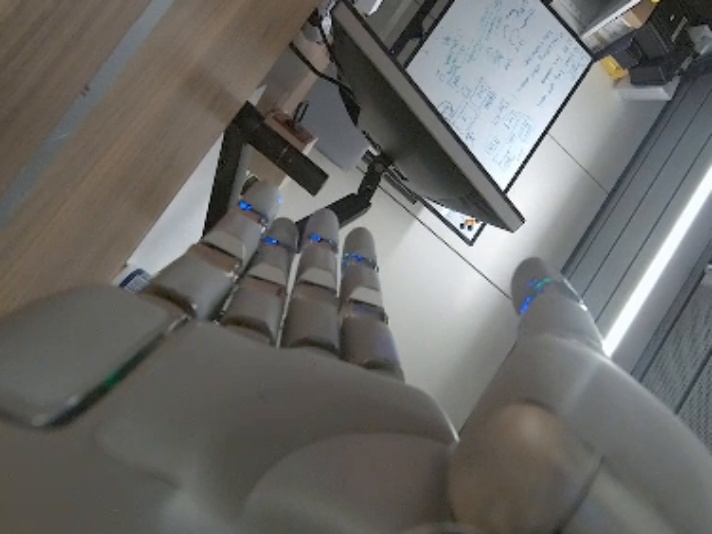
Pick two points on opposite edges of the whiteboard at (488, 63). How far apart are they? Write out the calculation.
Actual size ≈ 74.2 cm
Edge pixels: (435, 25), (557, 112)
Size in pixels = √((557 − 435)² + (112 − 25)²) = 150 px
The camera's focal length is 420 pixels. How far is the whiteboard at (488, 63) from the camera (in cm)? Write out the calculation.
Depth = focal length × actual size / size in pixels = 420 × 74.2 / 150 = 207.8 cm
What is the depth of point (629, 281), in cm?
202.7
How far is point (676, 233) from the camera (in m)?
1.760
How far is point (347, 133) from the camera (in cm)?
147.2
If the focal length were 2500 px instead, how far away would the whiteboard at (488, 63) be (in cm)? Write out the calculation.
Depth = focal length × actual size / size in pixels = 2500 × 74.2 / 150 = 1236.7 cm
